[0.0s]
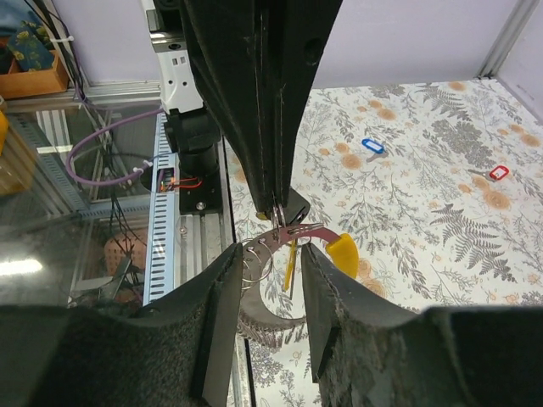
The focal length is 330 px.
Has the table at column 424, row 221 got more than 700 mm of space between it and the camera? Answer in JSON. {"result": false}
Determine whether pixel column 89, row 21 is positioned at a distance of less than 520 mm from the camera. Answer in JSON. {"result": false}
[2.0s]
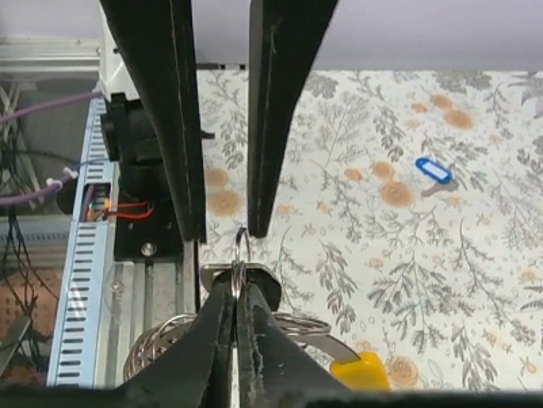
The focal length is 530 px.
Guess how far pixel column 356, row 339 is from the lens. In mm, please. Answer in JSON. {"result_mm": 495}
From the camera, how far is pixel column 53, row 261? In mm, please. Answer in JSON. {"result_mm": 519}
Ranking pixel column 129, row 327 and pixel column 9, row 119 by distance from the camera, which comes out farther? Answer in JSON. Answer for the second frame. {"result": "pixel column 9, row 119"}
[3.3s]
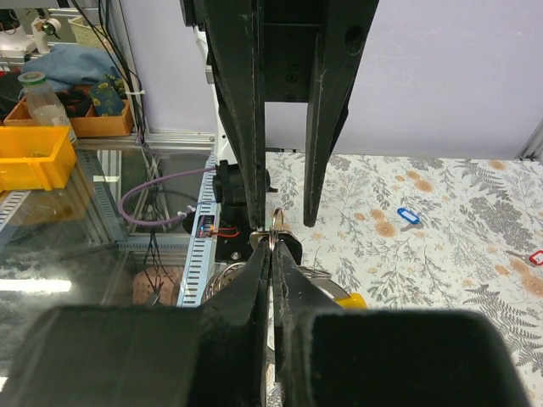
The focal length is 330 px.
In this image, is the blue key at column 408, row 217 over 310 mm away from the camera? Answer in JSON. {"result": true}
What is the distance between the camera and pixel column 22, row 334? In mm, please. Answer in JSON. {"result_mm": 454}
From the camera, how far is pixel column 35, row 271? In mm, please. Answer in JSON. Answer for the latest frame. {"result_mm": 527}
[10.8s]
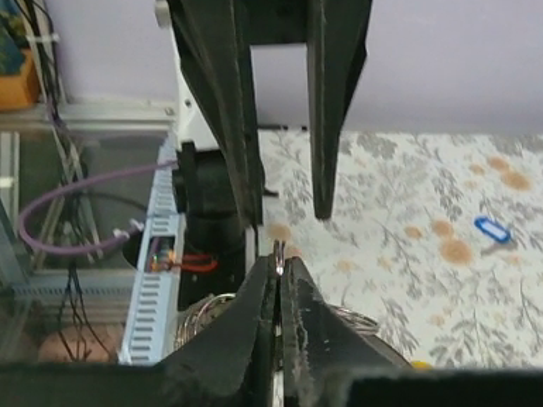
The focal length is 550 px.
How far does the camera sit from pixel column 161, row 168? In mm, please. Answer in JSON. {"result_mm": 734}
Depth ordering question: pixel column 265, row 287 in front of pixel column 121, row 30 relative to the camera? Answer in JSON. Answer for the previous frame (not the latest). {"result": true}
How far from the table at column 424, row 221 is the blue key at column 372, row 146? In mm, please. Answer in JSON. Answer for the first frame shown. {"result_mm": 186}
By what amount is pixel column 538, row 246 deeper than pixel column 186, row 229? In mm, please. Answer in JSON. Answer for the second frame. {"result_mm": 445}
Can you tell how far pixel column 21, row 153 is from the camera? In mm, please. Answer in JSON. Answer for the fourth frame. {"result_mm": 756}
